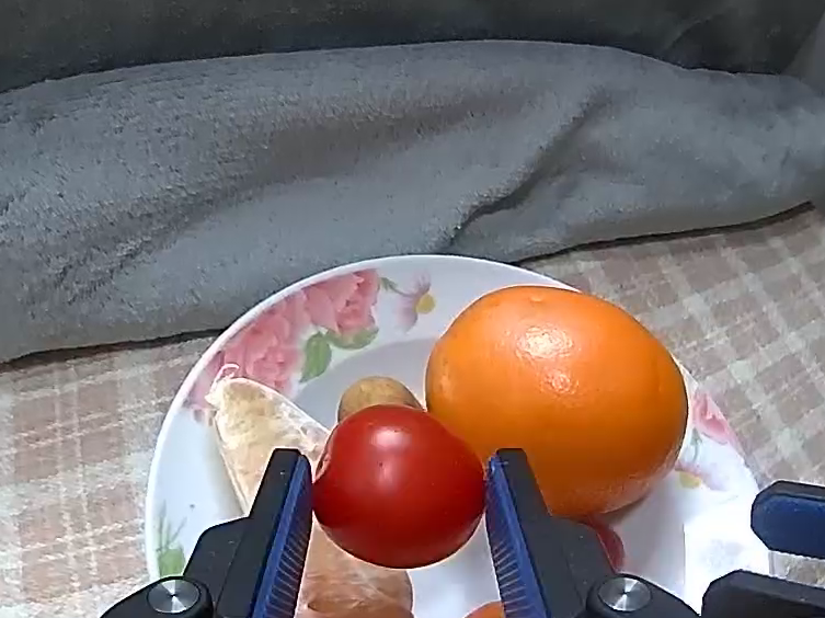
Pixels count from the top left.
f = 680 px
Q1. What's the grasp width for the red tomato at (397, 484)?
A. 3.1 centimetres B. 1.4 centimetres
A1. A

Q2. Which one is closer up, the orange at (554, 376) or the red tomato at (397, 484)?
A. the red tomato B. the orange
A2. A

